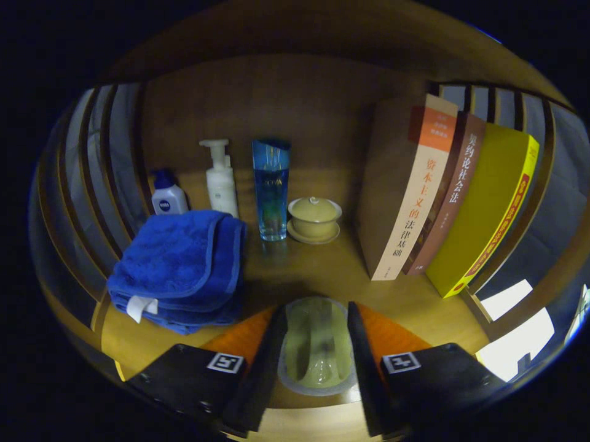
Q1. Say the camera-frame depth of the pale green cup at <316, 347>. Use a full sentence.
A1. Measured from the camera, the pale green cup at <316, 347> is 0.131 metres away.

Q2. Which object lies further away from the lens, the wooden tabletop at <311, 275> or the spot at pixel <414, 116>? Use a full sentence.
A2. Of the two, the wooden tabletop at <311, 275> and the spot at pixel <414, 116>, the farther is the wooden tabletop at <311, 275>.

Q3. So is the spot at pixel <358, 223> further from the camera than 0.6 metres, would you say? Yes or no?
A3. No.

